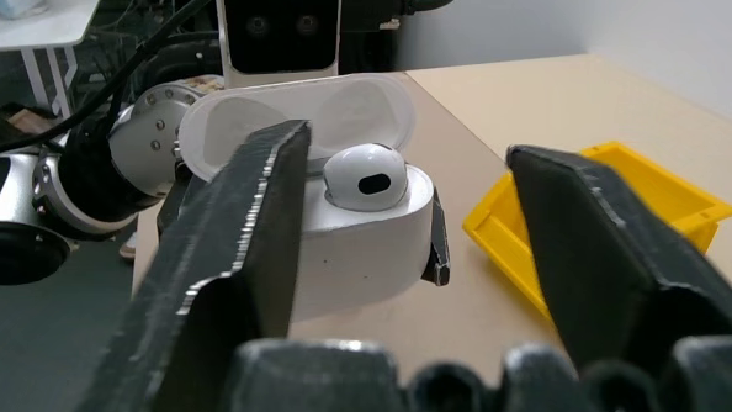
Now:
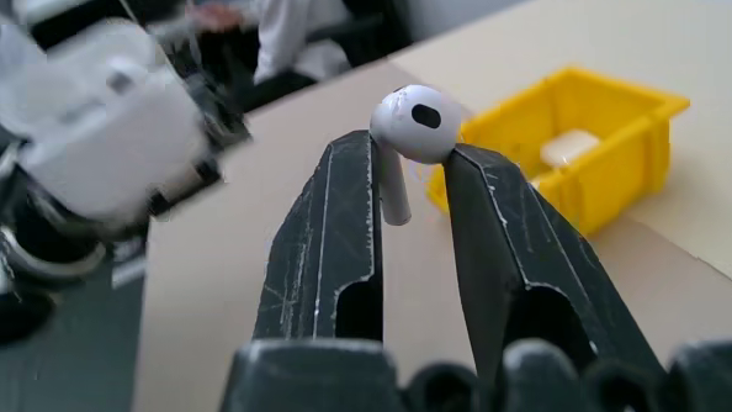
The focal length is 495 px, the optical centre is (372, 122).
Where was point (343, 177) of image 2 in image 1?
on the gripper
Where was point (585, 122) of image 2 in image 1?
hidden
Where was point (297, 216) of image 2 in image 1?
on the gripper
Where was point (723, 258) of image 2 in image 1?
out of view
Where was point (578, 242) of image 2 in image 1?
on the gripper
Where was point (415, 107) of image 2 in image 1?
moved
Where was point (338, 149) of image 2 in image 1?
on the gripper
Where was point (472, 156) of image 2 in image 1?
on the gripper
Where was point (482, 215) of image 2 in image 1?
on the gripper
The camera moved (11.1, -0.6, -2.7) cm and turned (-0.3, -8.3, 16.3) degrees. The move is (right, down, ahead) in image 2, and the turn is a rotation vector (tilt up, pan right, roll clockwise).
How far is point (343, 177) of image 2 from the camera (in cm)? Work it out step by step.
Same point in image 1: it moves with the camera, so can't triangulate
Estimated depth ≈ 7.4 cm
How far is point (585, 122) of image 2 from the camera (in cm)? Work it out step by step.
Same point in image 1: hidden, so can't triangulate
Estimated depth ≈ 45.0 cm
